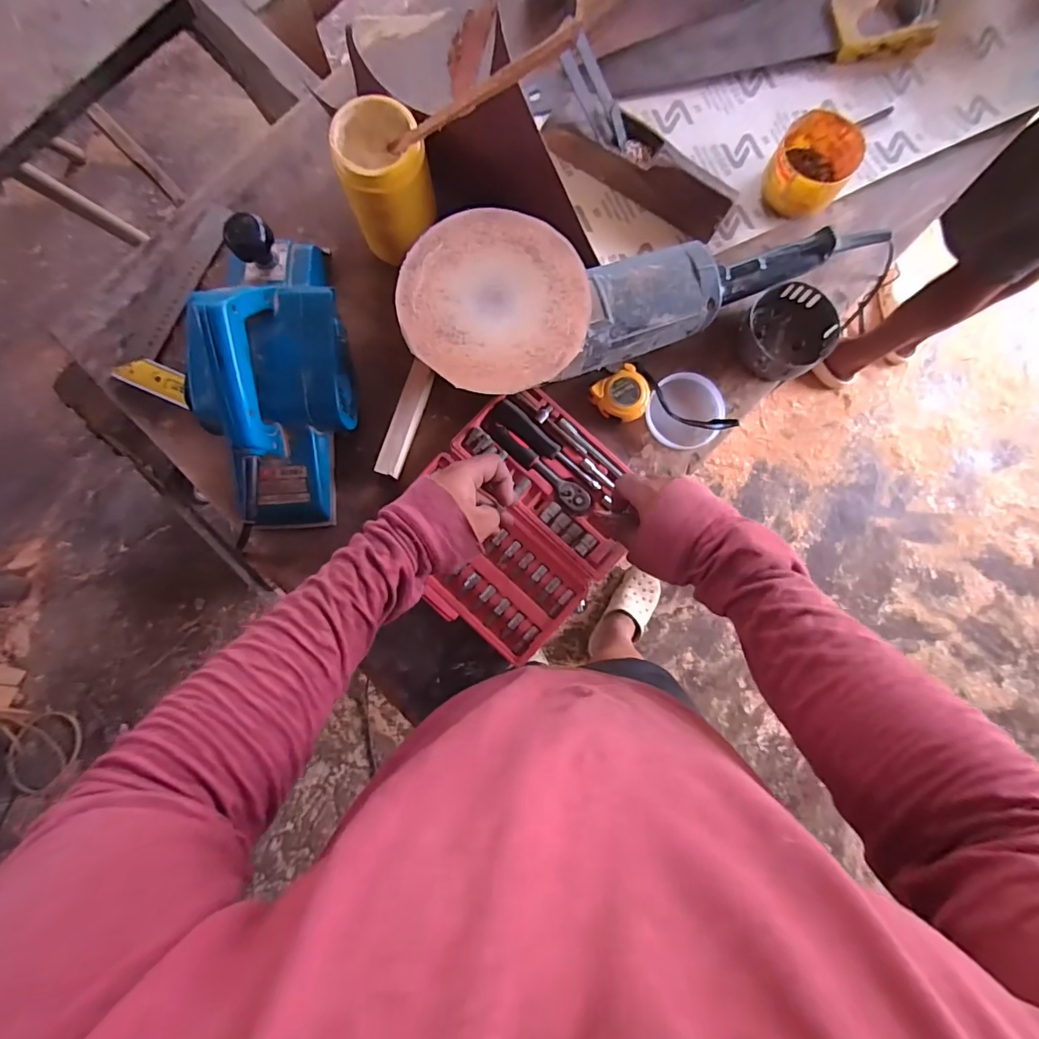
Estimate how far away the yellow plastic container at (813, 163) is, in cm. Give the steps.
Opposite edges: (845, 118), (774, 213)
Real size ≈ 14.8 cm
Size in pixels = √((845 - 774)² + (213 - 118)²) = 119 px
Focal length ≈ 490 px
Distance from the camera = focal length · real size / size in pixels = 490 · 14.8 / 119 = 60.9 cm
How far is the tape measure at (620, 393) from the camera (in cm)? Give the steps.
Opposite edges: (599, 412), (647, 381)
Real size ≈ 6.8 cm
Size in pixels = √((647 - 599)² + (412 - 381)²) = 57 px
Distance from the camera = focal length · real size / size in pixels = 490 · 6.8 / 57 = 58.5 cm
